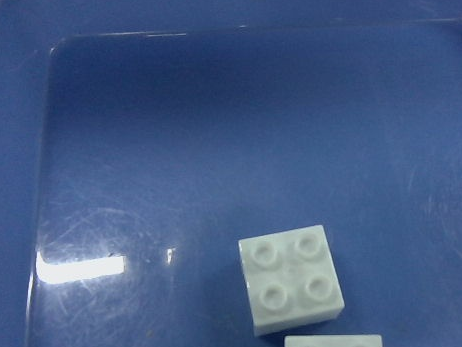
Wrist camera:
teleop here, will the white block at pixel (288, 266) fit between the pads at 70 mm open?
yes
